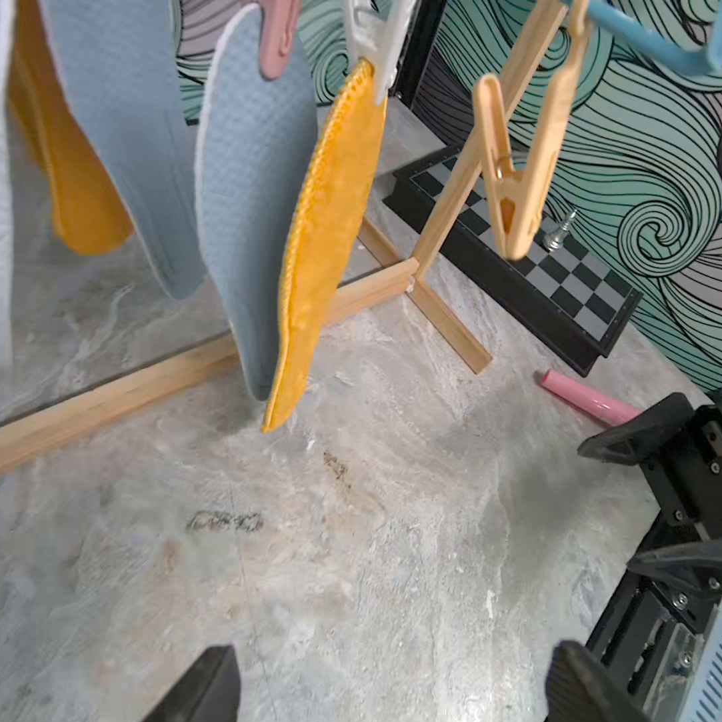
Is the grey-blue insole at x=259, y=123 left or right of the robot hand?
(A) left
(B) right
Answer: A
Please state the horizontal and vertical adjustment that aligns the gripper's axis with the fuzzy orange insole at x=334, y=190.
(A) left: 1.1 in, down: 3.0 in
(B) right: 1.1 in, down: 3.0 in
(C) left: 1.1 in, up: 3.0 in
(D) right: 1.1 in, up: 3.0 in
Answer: C
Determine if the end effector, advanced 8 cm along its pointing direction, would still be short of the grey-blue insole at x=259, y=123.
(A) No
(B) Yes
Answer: B
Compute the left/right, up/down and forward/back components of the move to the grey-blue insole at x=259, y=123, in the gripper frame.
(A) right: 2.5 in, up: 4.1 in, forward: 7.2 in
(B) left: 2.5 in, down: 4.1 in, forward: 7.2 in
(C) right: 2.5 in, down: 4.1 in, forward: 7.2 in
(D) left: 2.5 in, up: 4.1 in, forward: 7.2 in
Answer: D
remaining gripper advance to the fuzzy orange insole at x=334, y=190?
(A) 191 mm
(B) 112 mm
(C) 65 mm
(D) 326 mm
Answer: A
